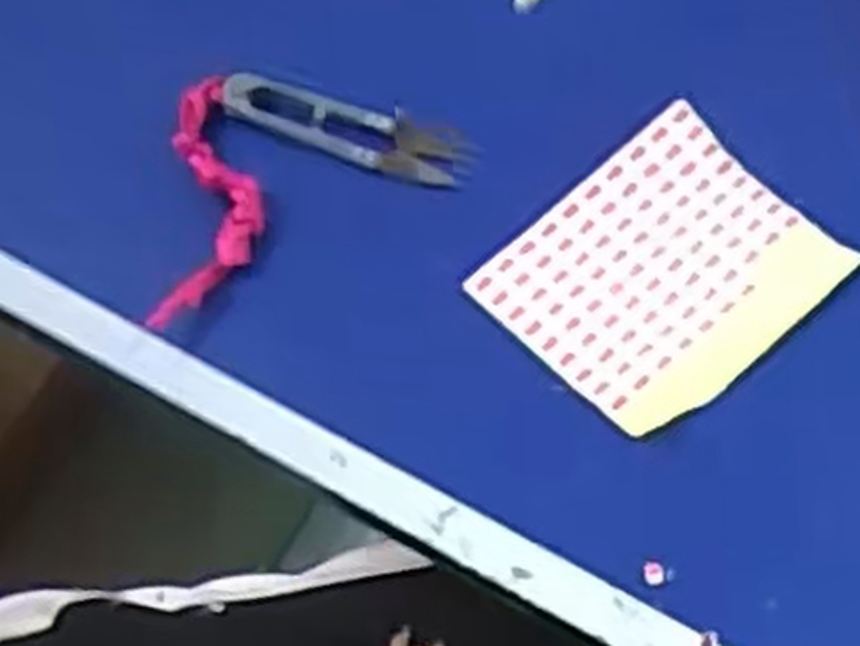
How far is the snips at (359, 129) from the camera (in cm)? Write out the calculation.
Edges: (219, 94), (466, 162)
Physical size ≈ 10.5 cm
Apparent size = √((466 − 219)² + (162 − 94)²) = 256 px
Focal length ≈ 1390 px
Depth = focal length × physical size ÷ apparent size = 1390 × 10.5 ÷ 256 = 57.0 cm
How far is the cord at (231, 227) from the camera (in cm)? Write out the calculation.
Edges: (211, 77), (173, 323)
Physical size ≈ 9.8 cm
Apparent size = √((211 − 173)² + (323 − 77)²) = 249 px
Depth = focal length × physical size ÷ apparent size = 1390 × 9.8 ÷ 249 = 54.7 cm
